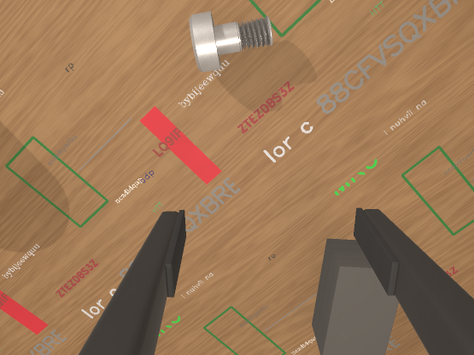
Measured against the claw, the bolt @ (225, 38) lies left.
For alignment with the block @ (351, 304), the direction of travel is right.
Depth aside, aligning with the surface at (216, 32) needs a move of 2.0 centimetres left and 4.5 centimetres up.
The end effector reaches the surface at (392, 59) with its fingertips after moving 10.8 centimetres right, 2.5 centimetres up and 19.4 centimetres forward.
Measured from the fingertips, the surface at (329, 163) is 21.3 centimetres away.
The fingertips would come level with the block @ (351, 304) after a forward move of 15.2 centimetres.
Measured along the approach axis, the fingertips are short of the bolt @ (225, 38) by 16.4 centimetres.
